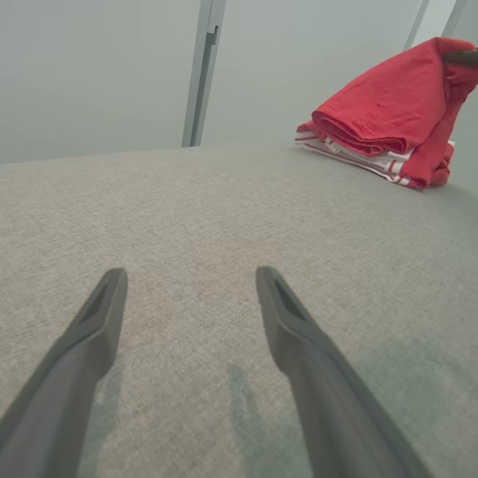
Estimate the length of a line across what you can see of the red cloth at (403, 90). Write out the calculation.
Actual size ~ 15.2 cm
Opposite edges: (371, 156), (428, 40)
Apparent size = sqrt((428 - 371)**2 + (156 - 40)**2) = 129 px
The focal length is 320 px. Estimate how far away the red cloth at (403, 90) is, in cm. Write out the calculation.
Depth = focal length * actual size / apparent size = 320 * 15.2 / 129 = 37.7 cm
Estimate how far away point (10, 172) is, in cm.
26.1
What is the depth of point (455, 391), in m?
0.144
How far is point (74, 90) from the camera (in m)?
0.585
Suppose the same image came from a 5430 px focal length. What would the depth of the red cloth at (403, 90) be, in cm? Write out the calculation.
Depth = focal length * actual size / apparent size = 5430 * 15.2 / 129 = 639.8 cm
